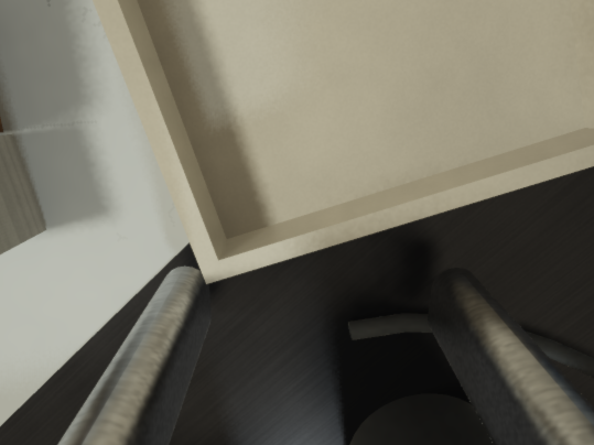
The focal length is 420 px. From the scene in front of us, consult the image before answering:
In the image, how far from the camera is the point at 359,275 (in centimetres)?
14.1

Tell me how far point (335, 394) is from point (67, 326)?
96mm

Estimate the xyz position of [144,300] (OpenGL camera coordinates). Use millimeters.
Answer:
(-51, -26, -140)

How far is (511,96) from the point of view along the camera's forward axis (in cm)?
12.4

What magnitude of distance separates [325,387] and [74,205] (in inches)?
4.12

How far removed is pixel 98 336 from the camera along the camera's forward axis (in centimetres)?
14.3

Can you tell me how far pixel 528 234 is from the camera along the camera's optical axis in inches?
5.48

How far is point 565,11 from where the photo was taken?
0.12 m

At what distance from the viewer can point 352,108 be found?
0.12m

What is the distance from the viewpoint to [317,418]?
0.15 m

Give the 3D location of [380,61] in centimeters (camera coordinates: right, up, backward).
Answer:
(2.3, 4.5, -12.0)

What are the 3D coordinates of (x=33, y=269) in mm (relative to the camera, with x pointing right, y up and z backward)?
(-86, -15, -136)

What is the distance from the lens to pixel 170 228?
134mm

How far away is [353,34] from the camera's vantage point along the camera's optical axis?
118 millimetres

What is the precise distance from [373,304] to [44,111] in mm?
118

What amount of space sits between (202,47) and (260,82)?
0.02 m
